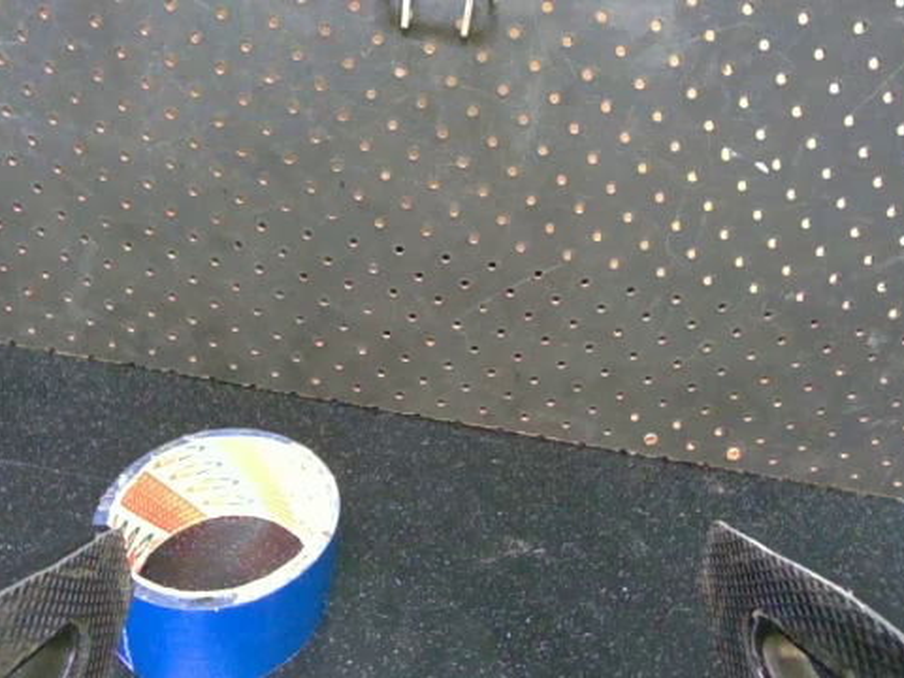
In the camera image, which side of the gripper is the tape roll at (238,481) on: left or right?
left
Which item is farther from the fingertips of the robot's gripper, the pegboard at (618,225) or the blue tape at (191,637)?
pegboard
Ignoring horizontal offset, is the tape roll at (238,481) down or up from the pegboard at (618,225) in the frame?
down
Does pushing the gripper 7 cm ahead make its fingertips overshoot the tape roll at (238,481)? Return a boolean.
false
